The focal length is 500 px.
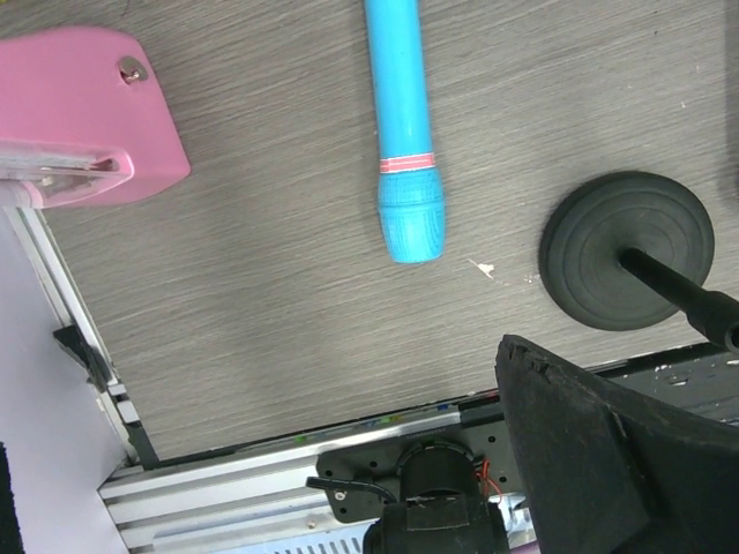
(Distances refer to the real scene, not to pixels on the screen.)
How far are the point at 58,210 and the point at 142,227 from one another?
6.9 centimetres

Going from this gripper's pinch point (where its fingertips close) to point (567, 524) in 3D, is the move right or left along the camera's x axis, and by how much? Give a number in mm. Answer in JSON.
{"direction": "right", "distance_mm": 47}

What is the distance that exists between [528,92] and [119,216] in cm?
31.3

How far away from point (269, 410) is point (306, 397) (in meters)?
0.035

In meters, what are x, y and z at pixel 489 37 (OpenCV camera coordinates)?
(0.078, -0.157, 0.328)

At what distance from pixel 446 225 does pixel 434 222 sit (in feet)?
0.130

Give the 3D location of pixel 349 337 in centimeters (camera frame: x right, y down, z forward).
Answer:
(-1.6, 4.8, 39.7)

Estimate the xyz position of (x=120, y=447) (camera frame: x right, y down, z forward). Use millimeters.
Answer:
(-49, 34, 97)

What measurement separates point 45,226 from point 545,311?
401mm

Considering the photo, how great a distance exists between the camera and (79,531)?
8.3 cm

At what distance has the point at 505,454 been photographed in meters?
0.412

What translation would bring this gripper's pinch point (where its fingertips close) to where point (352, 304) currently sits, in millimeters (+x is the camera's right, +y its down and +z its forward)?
(-6, 2, 239)

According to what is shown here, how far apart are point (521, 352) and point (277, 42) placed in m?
0.294

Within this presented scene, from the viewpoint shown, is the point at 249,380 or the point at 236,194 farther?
the point at 249,380

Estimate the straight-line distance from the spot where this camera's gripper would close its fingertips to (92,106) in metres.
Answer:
0.225

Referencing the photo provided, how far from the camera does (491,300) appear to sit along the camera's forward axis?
0.380 m

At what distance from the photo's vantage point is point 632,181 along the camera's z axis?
33.3 centimetres

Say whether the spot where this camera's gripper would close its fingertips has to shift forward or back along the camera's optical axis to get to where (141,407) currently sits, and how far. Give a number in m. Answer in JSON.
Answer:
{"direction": "back", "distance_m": 0.042}

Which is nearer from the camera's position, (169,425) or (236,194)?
(169,425)

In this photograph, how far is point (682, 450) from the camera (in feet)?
0.218

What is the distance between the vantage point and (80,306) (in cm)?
41.1

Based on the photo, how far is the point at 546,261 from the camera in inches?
14.01

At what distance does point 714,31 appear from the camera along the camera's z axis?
1.043 feet

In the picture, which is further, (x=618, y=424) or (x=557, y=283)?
(x=557, y=283)

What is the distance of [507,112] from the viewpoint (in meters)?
0.340

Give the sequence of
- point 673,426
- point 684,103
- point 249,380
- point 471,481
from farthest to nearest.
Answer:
point 249,380 → point 471,481 → point 684,103 → point 673,426

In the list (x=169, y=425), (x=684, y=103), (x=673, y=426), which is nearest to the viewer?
(x=673, y=426)
